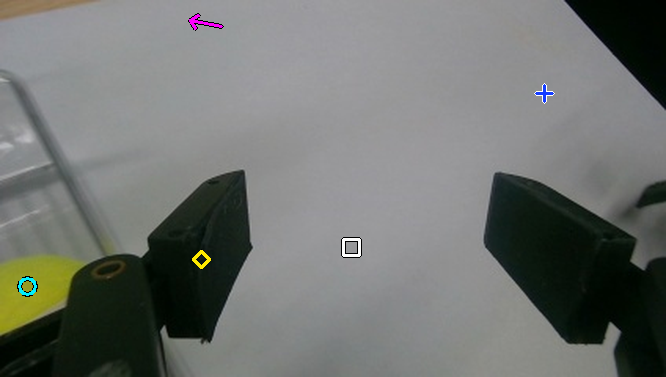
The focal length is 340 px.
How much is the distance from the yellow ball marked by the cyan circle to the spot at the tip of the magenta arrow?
Approx. 198 millimeters.

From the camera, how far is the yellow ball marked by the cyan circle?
Approx. 163 millimeters.

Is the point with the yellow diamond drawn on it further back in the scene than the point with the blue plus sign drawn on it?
No.

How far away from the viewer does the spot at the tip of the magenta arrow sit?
Approx. 252 millimeters.

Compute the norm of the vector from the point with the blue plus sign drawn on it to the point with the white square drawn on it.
Approx. 289 millimeters.

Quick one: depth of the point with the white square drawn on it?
Approx. 230 millimeters.

